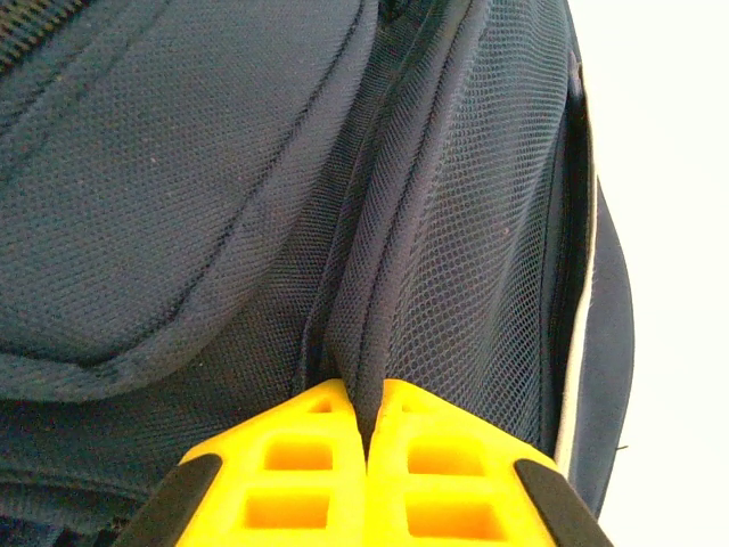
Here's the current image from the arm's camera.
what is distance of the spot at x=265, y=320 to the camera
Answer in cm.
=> 9.9
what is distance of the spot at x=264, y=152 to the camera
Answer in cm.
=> 8.8
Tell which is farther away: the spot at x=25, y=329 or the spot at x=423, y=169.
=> spot at x=423, y=169
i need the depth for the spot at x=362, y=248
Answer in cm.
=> 8.7
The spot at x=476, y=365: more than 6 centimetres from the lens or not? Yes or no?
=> Yes
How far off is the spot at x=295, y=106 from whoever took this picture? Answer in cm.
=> 9.2
